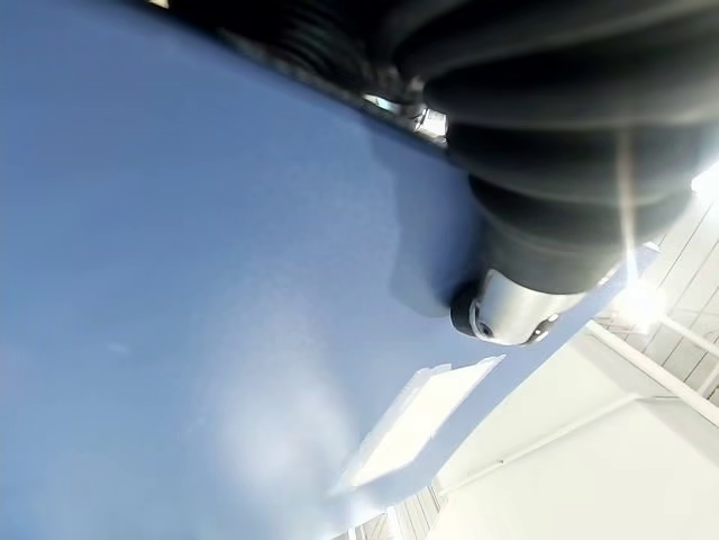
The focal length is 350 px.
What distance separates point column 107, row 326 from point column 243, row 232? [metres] 0.032 m
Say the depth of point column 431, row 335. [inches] 4.9 in
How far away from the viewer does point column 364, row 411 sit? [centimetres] 13.6 cm
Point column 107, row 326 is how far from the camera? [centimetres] 6.8 cm
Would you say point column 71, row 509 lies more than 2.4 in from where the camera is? Yes
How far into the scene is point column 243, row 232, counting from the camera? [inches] 2.7 in
